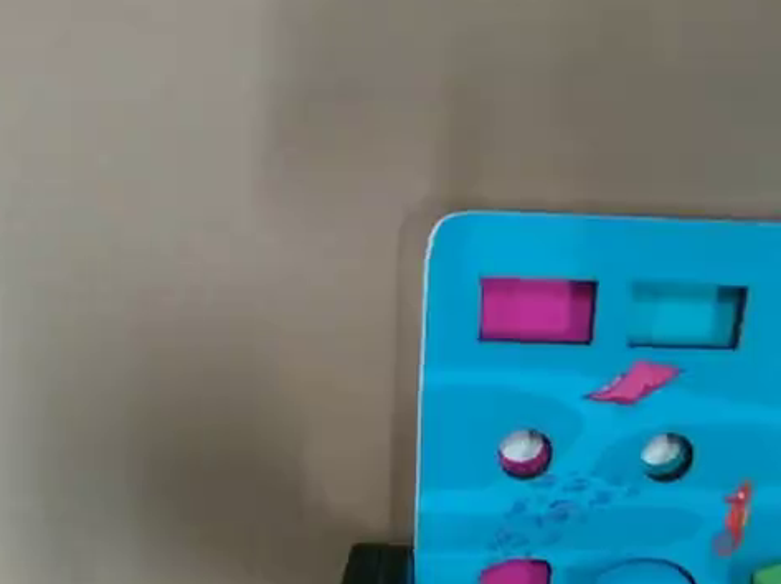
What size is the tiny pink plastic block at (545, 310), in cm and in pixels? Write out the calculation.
Physical size ~ 2.3 cm
Edges: (483, 308), (594, 312)
Size in pixels = sqrt((594 - 483)**2 + (312 - 308)**2) = 111 px
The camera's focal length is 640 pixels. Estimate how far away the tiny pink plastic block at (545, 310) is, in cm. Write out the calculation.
Distance from the camera = focal length * physical size / size in pixels = 640 * 2.3 / 111 = 13.3 cm
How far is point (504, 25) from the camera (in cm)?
13.0
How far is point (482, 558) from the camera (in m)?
0.15
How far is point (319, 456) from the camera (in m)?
0.15
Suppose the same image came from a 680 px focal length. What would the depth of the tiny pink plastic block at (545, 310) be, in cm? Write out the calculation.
Distance from the camera = focal length * physical size / size in pixels = 680 * 2.3 / 111 = 14.1 cm
